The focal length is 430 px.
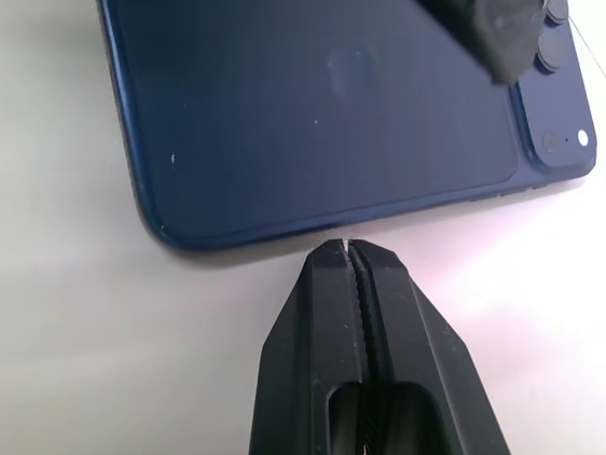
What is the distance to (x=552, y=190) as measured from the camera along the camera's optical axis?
0.161 metres

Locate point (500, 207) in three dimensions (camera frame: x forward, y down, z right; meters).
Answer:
(0.147, -0.007, 0.069)

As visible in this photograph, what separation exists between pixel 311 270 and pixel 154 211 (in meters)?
0.039

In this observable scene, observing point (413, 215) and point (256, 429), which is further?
point (413, 215)

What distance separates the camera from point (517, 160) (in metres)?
0.141

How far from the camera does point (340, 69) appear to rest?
0.111 meters

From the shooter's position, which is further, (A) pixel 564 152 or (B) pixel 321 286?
(A) pixel 564 152

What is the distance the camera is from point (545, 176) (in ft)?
0.480

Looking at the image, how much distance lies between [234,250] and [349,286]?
39 millimetres

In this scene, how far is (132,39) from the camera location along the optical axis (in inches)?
3.69

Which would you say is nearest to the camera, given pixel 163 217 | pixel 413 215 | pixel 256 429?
pixel 256 429

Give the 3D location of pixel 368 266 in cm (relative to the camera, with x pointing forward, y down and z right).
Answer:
(7.7, 0.7, 1.2)

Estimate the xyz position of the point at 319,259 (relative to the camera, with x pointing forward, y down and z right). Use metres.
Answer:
(0.081, 0.006, 0.003)

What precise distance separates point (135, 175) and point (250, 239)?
0.029m

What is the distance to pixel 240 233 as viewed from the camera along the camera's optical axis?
99mm

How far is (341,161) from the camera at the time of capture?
0.109m

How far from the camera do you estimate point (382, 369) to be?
5.9 cm

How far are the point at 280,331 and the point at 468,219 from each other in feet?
0.310

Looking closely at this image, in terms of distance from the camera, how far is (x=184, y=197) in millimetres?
95

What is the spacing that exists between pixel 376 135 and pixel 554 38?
0.334 feet

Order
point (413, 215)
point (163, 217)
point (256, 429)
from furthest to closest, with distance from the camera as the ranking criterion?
point (413, 215), point (163, 217), point (256, 429)

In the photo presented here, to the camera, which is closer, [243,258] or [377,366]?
[377,366]
